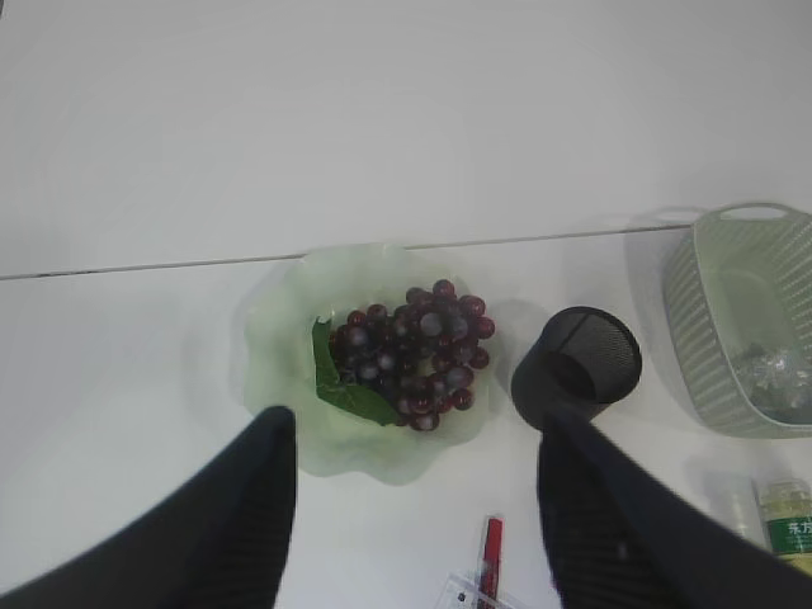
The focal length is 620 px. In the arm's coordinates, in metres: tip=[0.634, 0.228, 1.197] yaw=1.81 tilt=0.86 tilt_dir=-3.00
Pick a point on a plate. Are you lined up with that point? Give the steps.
Plate: pixel (268, 382)
Going straight down, the gripper lands at: (347, 572)
Gap right in the image: about -0.075 m
Gap up in the image: about 0.141 m
Image right, in the arm's axes = (cos(yaw), sin(yaw)) = (cos(1.81), sin(1.81)) = (-0.237, 0.972)
Image up, in the arm's axes = (-sin(yaw), cos(yaw)) = (-0.972, -0.237)
Move = gap right * image right + gap up * image up = -0.075 * (-0.237, 0.972) + 0.141 * (-0.972, -0.237) = (-0.119, -0.106) m
New position = tip + move = (0.634, 0.228) + (-0.119, -0.106) = (0.515, 0.122) m
Length of the move = sqrt((-0.119)^2 + (-0.106)^2) = 0.159 m
Lined up (within 0.02 m)? 0.159 >= 0.02, so no
